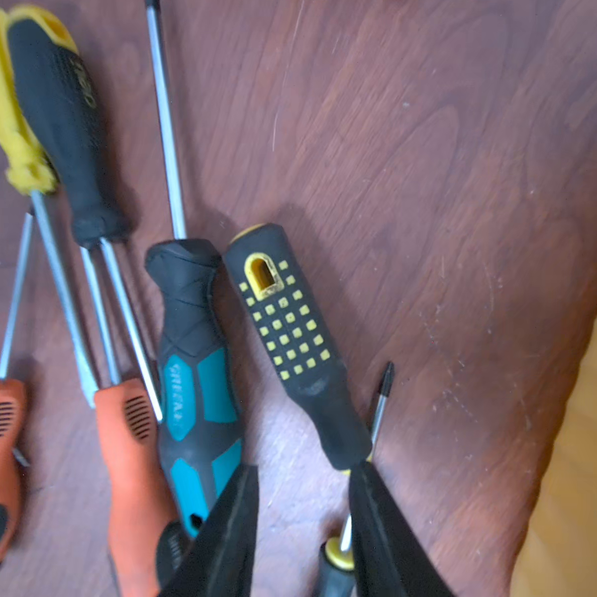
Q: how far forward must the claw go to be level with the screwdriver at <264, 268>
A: About 2.0 inches.
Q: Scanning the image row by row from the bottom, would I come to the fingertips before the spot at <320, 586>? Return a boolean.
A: False.
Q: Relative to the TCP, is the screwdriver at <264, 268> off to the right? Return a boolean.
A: False
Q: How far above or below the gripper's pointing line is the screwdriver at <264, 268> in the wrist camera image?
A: 1.6 inches up.
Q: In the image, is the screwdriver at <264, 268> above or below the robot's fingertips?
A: Above.
